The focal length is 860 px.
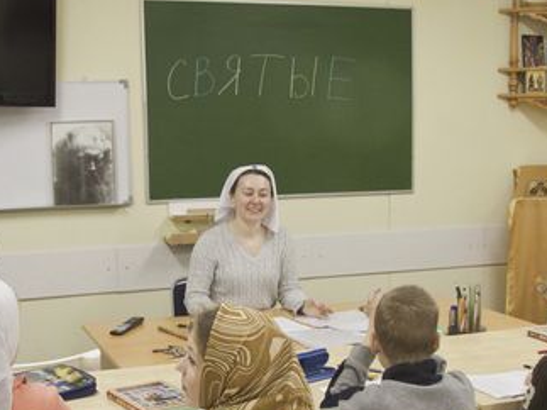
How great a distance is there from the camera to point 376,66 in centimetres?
511

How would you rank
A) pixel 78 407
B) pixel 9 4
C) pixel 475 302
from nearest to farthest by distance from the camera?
pixel 78 407, pixel 475 302, pixel 9 4

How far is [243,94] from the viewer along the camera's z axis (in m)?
4.79

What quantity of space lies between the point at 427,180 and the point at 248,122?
4.03ft

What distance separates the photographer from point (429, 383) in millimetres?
2064

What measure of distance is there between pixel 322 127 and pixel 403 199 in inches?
27.5

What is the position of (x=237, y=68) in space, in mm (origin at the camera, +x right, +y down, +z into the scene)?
(-195, -748, 4769)

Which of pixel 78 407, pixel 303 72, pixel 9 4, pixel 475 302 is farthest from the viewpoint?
pixel 303 72

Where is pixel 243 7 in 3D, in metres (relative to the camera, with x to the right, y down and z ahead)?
(-0.17, -1.08, 4.75)

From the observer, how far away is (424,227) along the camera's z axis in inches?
209

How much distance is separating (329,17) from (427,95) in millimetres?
797

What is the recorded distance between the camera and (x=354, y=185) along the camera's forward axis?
201 inches

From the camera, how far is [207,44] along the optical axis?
4683mm

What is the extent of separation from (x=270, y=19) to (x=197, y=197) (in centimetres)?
107

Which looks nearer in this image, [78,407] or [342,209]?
[78,407]

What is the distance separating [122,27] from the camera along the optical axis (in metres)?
4.52

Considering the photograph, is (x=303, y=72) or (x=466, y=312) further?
(x=303, y=72)

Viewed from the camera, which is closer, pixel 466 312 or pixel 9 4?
pixel 466 312

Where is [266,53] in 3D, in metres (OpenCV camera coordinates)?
(-0.04, -0.84, 4.82)

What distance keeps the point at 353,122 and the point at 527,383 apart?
2.76 metres

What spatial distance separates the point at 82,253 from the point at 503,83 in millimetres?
2811

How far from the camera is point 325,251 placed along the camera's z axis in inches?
199

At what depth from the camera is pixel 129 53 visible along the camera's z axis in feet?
14.9
